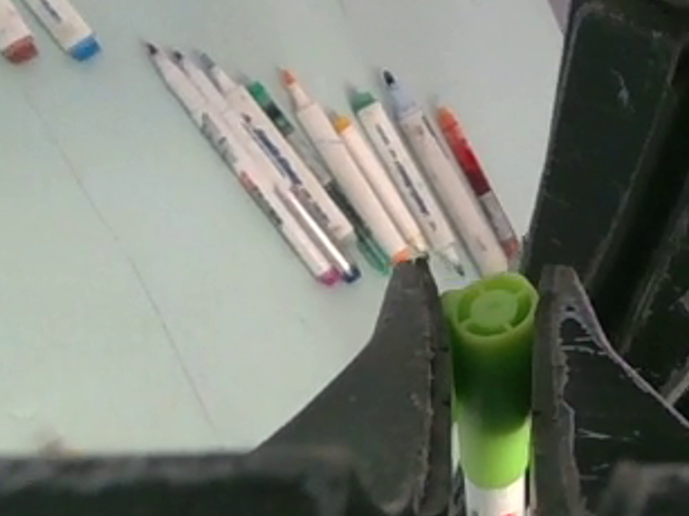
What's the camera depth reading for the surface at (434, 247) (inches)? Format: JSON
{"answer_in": 20.6}
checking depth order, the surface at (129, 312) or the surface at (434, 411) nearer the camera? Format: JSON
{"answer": "surface at (434, 411)"}
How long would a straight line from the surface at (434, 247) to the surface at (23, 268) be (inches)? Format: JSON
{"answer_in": 8.9}
